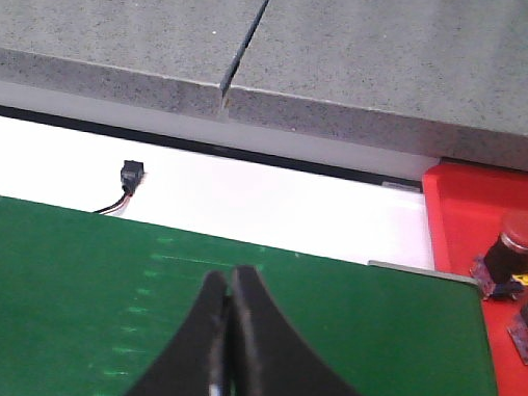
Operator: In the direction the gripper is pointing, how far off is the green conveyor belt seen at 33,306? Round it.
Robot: The forward offset of the green conveyor belt seen at 33,306 from the gripper's fingertips along the gripper's pointing direction is 7 in.
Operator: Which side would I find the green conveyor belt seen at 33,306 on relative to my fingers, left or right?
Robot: To grasp the green conveyor belt seen at 33,306, the jaws have to slide left.
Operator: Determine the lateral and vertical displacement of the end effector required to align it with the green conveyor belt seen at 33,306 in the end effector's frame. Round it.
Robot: The alignment correction needed for the green conveyor belt seen at 33,306 in gripper coordinates is 5 in left and 5 in down.
